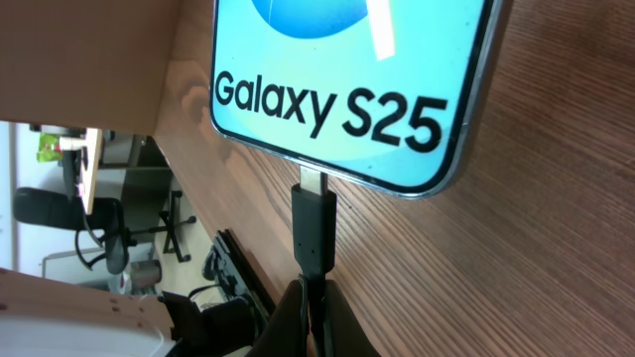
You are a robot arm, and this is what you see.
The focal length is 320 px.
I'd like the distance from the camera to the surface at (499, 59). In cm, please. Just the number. 23.6
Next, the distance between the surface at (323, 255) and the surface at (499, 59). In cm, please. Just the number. 22.4
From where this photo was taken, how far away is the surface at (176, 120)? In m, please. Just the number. 0.658
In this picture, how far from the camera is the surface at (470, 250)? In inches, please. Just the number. 10.0
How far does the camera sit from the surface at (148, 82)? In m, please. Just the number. 0.681
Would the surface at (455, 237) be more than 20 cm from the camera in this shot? Yep.
